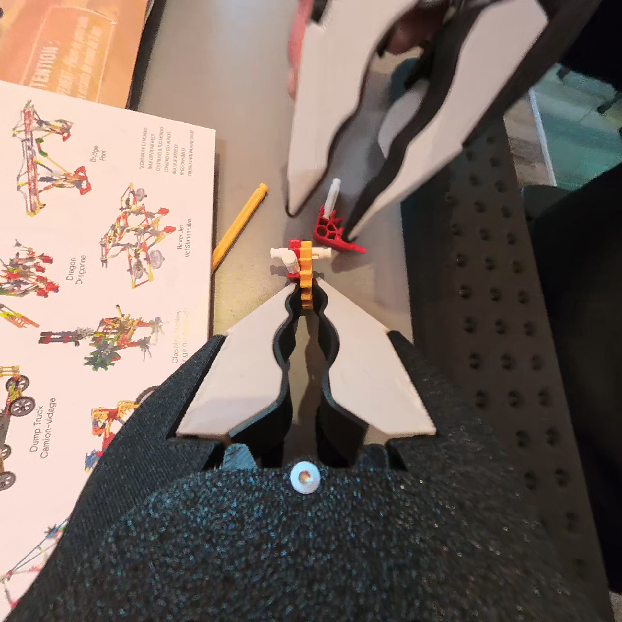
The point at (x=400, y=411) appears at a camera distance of 68 mm.
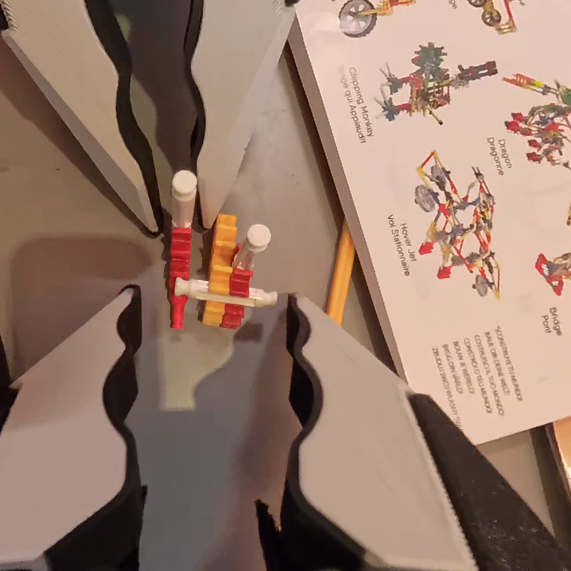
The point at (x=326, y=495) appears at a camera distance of 69 mm.
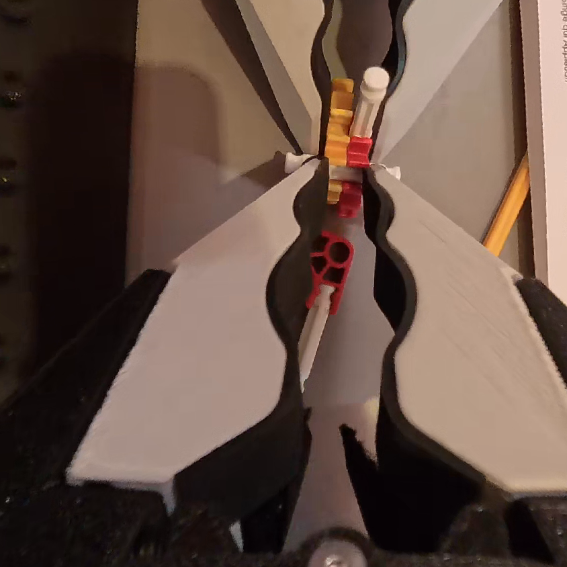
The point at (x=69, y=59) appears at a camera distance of 141 mm.
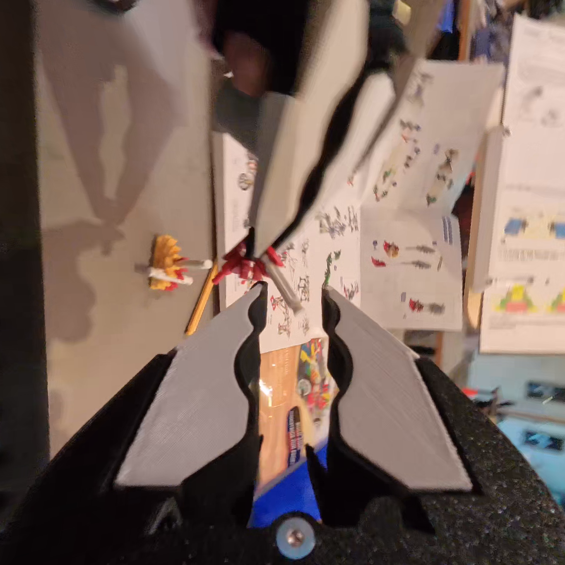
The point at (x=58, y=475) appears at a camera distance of 61 mm.
